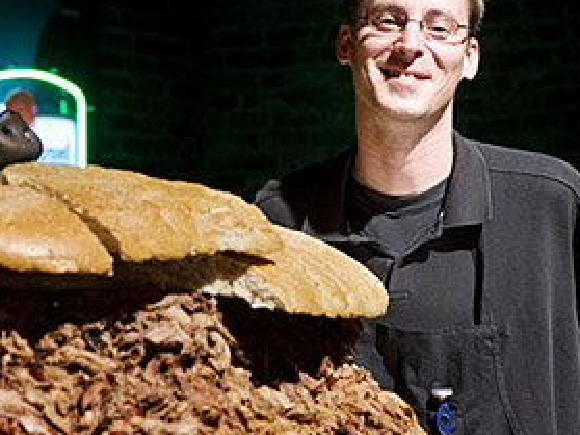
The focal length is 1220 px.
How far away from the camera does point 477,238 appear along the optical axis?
2945 millimetres

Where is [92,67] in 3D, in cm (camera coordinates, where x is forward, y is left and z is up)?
(677, 110, 84)

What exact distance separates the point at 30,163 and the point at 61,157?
176 inches

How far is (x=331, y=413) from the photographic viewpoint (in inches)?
83.8

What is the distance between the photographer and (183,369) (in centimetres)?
188

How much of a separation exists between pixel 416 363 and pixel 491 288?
0.25 m

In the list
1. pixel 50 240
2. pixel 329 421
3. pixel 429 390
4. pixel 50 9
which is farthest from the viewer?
pixel 50 9

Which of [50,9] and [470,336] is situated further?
[50,9]

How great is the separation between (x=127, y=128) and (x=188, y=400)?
17.1 ft

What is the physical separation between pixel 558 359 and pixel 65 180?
1441 mm

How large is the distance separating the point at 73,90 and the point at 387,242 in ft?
12.9

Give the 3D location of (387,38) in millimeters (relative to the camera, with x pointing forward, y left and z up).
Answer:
(2957, -230, 424)

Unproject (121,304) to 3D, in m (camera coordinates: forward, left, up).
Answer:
(1.88, 0.26, -0.14)

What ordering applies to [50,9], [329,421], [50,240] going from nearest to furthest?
[50,240] → [329,421] → [50,9]

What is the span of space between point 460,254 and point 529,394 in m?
0.36

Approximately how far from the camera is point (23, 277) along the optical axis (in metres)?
1.84

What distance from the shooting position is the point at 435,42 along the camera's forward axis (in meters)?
2.96

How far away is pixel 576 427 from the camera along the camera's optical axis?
2961mm

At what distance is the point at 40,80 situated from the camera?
254 inches

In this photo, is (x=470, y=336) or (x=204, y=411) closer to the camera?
(x=204, y=411)

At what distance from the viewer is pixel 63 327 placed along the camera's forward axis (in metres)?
1.82

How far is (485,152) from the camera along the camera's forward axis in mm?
3110

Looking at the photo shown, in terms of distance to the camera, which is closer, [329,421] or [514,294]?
[329,421]
